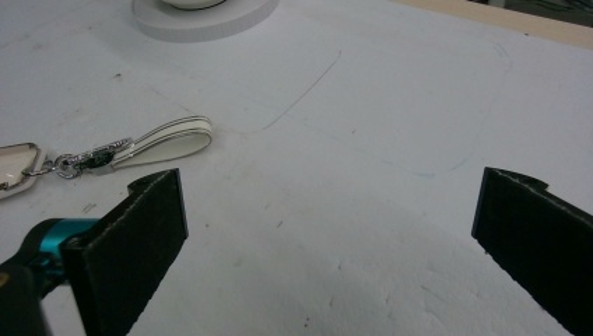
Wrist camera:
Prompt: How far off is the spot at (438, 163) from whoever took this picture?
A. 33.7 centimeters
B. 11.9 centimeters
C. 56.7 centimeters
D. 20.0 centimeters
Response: D

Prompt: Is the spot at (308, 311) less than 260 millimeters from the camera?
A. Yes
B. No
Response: A

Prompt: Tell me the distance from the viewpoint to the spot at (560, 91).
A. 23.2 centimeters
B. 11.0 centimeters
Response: A

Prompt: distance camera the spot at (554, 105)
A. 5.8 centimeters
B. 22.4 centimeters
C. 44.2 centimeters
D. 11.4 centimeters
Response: B

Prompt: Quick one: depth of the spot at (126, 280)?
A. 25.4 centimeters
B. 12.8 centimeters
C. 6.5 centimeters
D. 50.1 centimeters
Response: C

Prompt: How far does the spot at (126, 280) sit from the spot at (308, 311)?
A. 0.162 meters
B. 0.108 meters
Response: B

